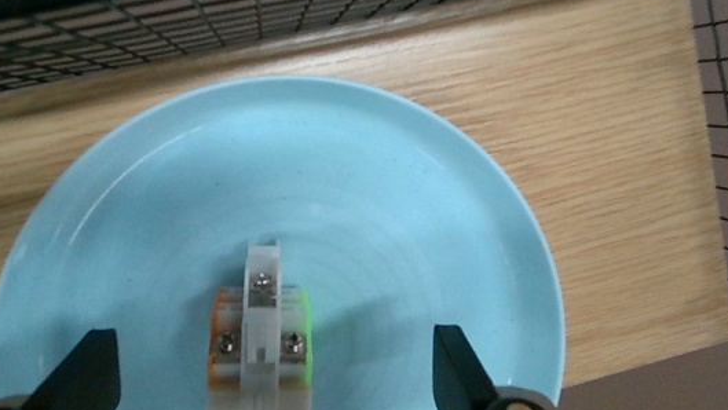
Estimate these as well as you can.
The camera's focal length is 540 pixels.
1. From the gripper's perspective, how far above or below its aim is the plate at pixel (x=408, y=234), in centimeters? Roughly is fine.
3 cm up
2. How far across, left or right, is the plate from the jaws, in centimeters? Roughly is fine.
4 cm right
